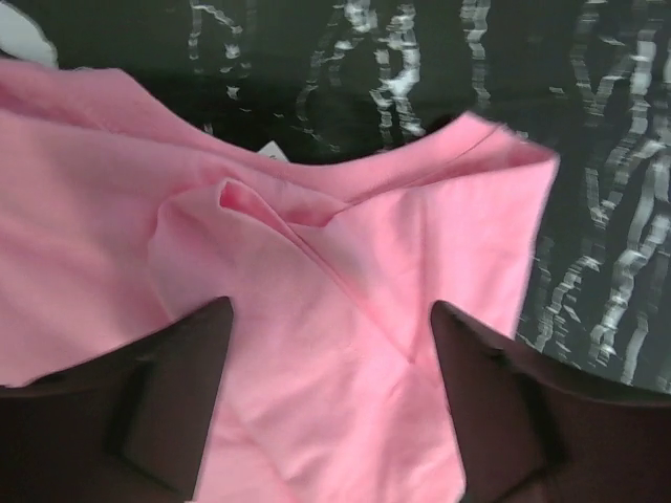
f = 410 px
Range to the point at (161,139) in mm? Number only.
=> 134
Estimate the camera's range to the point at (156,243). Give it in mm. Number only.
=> 135
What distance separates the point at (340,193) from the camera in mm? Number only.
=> 166
